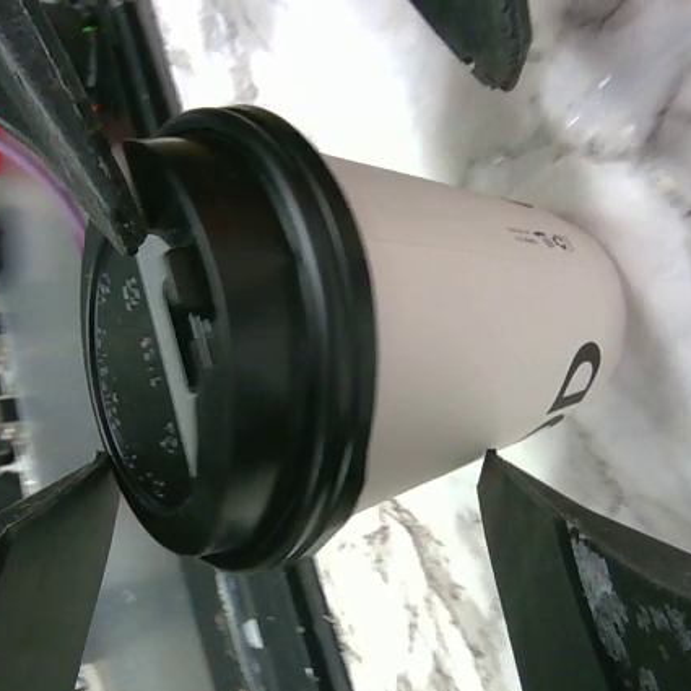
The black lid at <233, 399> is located 59mm from the end effector's fingertips.
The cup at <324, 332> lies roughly 61mm from the fingertips.
